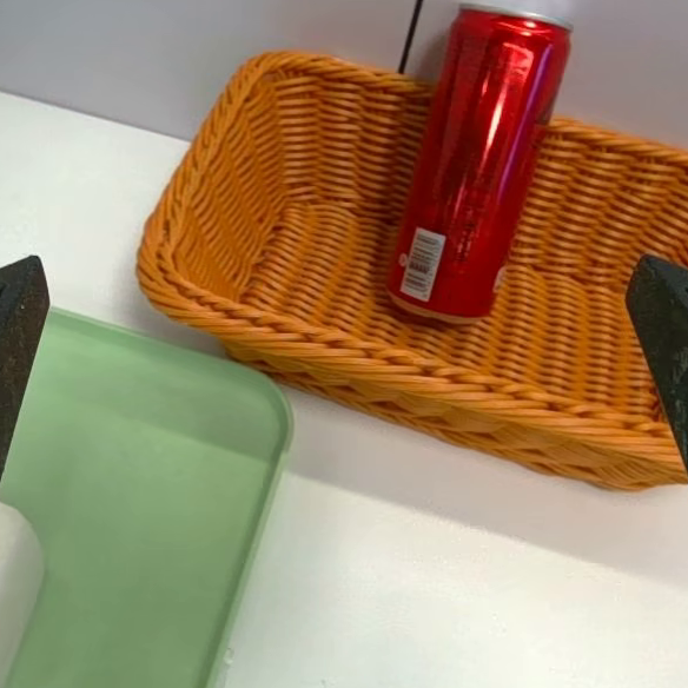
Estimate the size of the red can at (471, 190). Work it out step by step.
True size ≈ 14.6 cm
Opposite edges: (438, 318), (517, 13)
Size in pixels = √((517 − 438)² + (318 − 13)²) = 315 px
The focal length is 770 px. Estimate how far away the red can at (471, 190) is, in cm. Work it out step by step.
Distance from the camera = focal length × true size / size in pixels = 770 × 14.6 / 315 = 35.7 cm
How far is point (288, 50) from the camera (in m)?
0.44
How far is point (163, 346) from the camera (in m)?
0.39
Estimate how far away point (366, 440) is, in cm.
38.1
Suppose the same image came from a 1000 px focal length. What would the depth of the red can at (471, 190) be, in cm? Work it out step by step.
Distance from the camera = focal length × true size / size in pixels = 1000 × 14.6 / 315 = 46.3 cm
